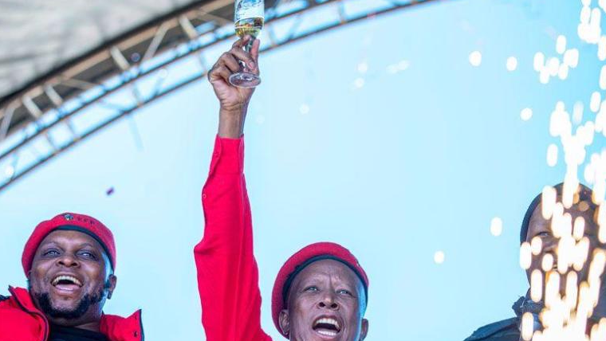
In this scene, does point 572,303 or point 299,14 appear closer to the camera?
point 572,303

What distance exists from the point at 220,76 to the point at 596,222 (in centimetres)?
130

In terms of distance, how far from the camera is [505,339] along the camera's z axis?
306cm

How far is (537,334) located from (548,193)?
0.82 meters

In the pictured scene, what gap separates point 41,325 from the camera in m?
3.04

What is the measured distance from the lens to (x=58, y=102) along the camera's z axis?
818cm

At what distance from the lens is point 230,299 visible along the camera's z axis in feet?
9.61

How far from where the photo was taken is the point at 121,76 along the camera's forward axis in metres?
8.32

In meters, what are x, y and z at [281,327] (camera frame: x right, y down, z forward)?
(-0.08, 0.54, 3.31)

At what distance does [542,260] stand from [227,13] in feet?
18.0

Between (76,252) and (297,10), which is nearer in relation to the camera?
(76,252)

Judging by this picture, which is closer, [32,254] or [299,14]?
[32,254]

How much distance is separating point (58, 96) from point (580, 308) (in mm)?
6194

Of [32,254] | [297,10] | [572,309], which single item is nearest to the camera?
[572,309]

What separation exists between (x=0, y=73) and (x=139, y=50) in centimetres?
118

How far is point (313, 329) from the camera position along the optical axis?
3137 millimetres

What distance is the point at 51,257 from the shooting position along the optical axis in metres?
3.31

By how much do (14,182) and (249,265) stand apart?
20.3 feet

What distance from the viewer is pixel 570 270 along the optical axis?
2945 mm

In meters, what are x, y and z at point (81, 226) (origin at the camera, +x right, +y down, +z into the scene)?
(-0.79, 0.20, 3.44)

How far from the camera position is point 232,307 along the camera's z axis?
293cm

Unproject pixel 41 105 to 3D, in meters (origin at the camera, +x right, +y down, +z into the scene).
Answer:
(-2.27, -0.57, 8.33)

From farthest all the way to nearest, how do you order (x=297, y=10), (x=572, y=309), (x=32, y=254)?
(x=297, y=10) > (x=32, y=254) > (x=572, y=309)
